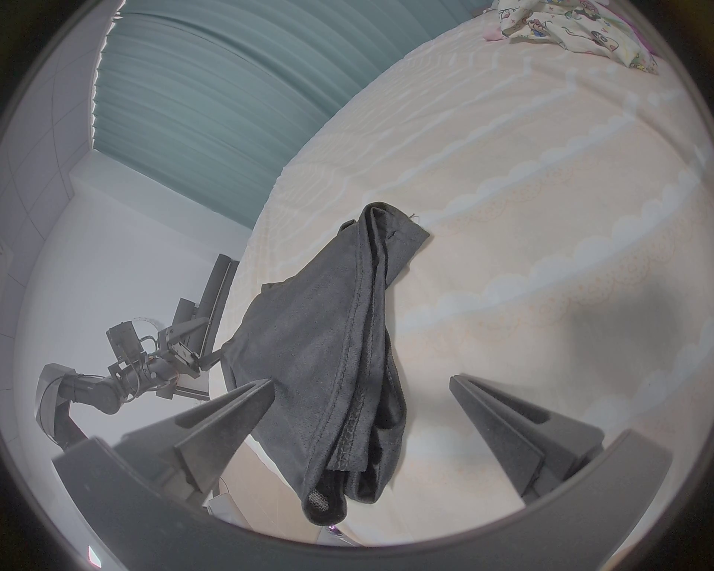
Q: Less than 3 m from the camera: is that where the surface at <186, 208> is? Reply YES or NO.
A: YES
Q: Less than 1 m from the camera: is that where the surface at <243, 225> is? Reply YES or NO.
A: NO
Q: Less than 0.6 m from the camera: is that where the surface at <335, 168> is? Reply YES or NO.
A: YES
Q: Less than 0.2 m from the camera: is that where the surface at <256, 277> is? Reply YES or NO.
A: NO
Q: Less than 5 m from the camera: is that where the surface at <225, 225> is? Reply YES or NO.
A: YES
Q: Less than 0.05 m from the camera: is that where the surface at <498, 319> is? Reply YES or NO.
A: NO
